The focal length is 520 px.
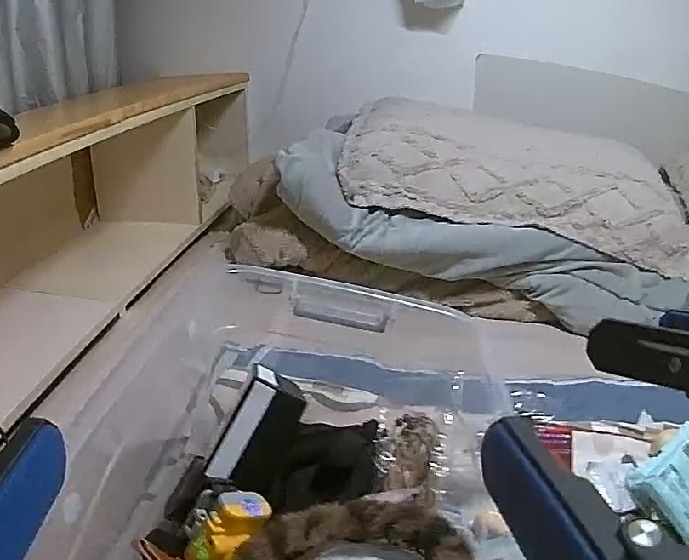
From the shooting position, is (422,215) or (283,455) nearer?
(283,455)

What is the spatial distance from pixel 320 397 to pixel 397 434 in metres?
0.18

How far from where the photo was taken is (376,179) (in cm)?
88.7

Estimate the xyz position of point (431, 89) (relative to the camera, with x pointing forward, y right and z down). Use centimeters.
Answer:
(120.5, 22.2, -45.8)

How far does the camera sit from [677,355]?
0.14 metres

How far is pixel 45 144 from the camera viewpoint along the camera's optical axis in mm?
517

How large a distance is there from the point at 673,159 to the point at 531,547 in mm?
1404

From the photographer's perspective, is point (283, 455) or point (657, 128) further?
point (657, 128)

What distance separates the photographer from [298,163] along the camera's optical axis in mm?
833

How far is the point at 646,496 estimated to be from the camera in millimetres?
467

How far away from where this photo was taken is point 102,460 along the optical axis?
0.27 metres

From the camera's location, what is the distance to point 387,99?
116.4 centimetres

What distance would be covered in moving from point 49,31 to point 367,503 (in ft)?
3.35

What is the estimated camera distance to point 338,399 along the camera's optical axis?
0.61 m

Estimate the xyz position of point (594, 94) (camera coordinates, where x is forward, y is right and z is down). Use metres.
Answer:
(1.144, 0.637, -0.451)

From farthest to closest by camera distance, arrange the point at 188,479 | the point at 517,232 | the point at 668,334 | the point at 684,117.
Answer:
the point at 684,117 → the point at 517,232 → the point at 188,479 → the point at 668,334

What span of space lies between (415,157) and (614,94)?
2.152ft

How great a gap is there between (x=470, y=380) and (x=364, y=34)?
1001 millimetres

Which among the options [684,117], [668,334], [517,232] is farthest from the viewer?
[684,117]

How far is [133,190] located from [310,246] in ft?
1.40

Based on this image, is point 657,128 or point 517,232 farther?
point 657,128

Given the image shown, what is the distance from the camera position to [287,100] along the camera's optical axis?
125.6 centimetres

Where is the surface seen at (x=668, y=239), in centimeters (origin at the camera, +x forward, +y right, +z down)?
(83.1, 60.3, -7.2)
